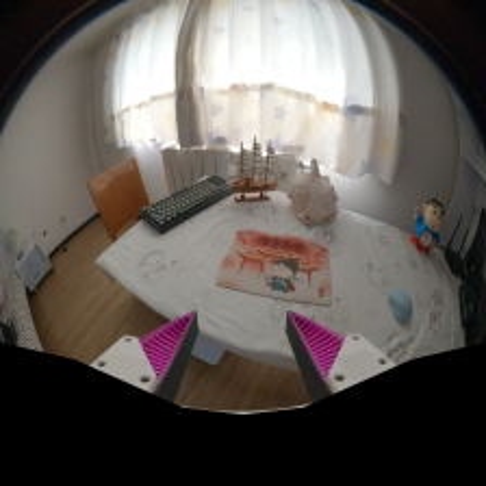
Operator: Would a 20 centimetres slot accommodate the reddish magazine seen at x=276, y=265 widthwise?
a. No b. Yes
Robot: a. No
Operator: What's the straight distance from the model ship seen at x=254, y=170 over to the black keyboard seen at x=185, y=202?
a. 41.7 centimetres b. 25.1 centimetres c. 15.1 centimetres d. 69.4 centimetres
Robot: b. 25.1 centimetres
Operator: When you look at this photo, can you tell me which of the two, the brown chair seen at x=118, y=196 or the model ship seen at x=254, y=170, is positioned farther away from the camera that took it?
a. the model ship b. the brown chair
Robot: b. the brown chair
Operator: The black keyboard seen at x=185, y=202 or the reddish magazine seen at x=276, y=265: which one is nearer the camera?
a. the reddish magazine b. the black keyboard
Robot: a. the reddish magazine
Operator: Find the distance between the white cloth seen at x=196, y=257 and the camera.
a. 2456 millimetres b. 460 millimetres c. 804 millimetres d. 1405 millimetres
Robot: b. 460 millimetres
